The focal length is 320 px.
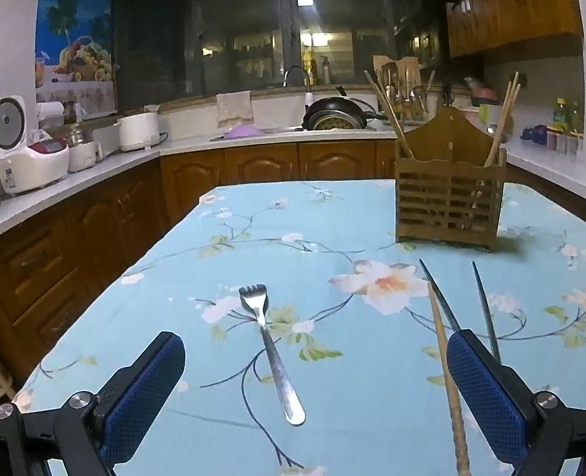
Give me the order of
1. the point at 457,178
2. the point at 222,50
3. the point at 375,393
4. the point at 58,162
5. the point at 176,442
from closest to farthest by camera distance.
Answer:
the point at 176,442 → the point at 375,393 → the point at 457,178 → the point at 58,162 → the point at 222,50

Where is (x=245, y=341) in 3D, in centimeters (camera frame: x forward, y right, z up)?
(26.3, -4.2, -8.9)

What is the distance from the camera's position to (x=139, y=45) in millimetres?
1885

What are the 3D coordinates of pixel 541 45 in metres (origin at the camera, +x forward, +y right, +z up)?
(0.858, 1.036, 0.831)

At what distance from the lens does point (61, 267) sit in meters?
0.844

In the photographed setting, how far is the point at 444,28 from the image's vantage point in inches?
65.25

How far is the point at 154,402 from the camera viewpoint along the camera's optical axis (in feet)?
0.265

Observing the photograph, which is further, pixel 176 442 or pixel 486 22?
pixel 486 22

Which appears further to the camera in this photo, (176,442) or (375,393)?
(375,393)

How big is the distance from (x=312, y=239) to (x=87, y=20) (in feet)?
7.639

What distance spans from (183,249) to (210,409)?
11.59 inches

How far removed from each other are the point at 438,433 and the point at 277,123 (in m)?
1.932

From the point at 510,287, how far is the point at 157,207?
153.5 centimetres

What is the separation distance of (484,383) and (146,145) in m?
1.954

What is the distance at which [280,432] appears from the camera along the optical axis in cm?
17.7

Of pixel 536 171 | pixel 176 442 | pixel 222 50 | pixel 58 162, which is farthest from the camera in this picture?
pixel 222 50

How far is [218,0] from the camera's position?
1.751 m

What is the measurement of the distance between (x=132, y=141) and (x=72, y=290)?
3.520 feet

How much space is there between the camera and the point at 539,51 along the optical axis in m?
0.948

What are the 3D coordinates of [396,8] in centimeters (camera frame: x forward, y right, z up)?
(166.2, 66.5, 155.2)

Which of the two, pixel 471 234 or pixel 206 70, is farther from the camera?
pixel 206 70

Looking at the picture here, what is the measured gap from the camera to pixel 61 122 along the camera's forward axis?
134.4 cm

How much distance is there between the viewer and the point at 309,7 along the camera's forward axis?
173.3 cm
